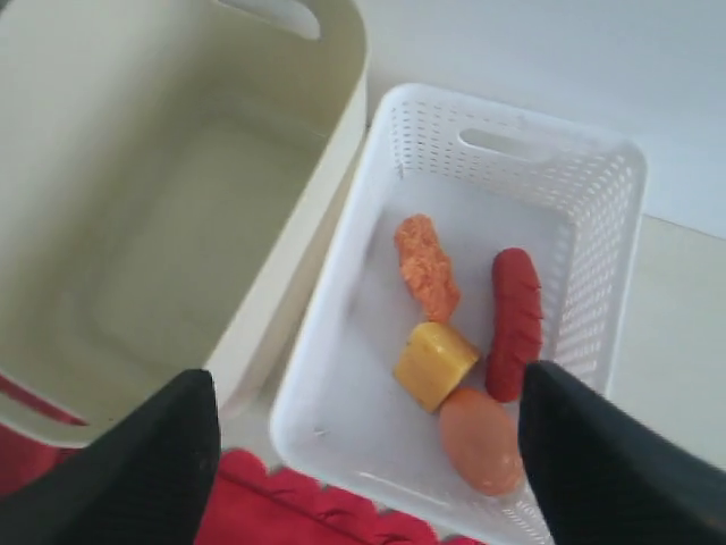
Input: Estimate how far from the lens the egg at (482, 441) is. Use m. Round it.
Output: The camera is 0.31 meters from the egg at (482, 441).
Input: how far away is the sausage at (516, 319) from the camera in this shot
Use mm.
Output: Roughly 337 millimeters from the viewpoint.
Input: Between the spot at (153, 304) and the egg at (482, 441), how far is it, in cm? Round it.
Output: Approximately 23 centimeters.
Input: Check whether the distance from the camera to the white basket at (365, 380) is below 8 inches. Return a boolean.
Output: false
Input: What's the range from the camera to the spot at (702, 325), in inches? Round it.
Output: 13 inches from the camera.
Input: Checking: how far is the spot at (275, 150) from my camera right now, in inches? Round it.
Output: The camera is 16 inches from the spot at (275, 150).
